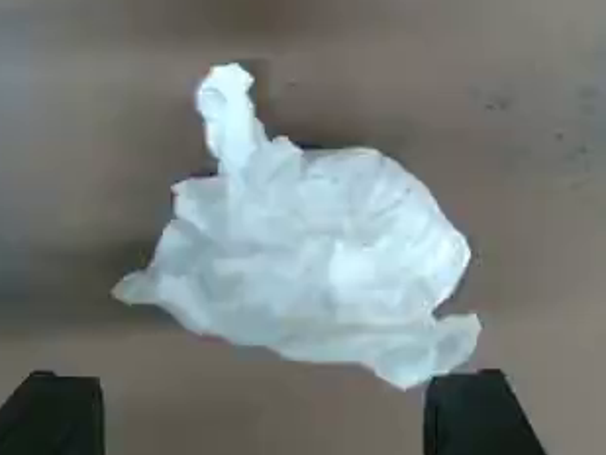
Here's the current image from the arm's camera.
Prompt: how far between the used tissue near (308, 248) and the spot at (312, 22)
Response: 0.063 m

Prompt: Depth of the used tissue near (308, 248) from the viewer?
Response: 0.211 m

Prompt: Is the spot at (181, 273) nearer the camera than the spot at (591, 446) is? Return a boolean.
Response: True

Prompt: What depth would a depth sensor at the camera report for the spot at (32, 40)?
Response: 0.203 m

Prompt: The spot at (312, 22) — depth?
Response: 0.208 m

